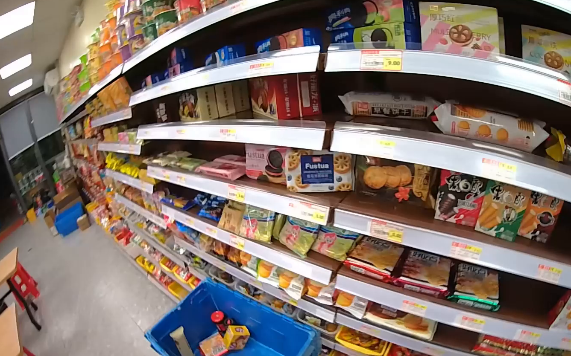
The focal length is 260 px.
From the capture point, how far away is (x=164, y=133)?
2.842 feet

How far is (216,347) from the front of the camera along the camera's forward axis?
96.8 centimetres

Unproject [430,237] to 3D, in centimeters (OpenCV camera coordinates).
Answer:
(28.1, 10.9, 44.2)

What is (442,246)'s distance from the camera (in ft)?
1.395

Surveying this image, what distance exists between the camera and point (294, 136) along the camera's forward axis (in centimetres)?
62.2

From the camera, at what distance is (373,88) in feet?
2.237

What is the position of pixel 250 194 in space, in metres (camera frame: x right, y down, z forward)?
(-0.094, 0.044, 0.698)

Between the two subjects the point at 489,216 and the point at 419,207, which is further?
the point at 419,207

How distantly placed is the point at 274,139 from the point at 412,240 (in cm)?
38.4

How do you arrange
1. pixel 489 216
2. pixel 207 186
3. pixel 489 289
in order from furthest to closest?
pixel 207 186, pixel 489 289, pixel 489 216

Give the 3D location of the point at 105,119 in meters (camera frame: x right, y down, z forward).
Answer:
(-0.993, -0.358, 1.183)

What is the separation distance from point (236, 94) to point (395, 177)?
0.558 m

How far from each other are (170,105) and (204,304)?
85.4 cm

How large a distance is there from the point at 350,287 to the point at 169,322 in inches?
31.00

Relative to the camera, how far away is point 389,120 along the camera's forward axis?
0.560 m

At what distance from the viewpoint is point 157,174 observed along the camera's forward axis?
97.6 centimetres

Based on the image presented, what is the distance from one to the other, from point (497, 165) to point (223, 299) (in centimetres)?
111.3

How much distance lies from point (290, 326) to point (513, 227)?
0.783 metres

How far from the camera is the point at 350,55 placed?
1.315ft

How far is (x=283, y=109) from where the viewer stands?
616mm

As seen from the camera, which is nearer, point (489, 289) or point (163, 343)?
point (489, 289)

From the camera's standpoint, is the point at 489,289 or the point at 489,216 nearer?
the point at 489,216

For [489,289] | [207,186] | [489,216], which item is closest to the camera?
[489,216]
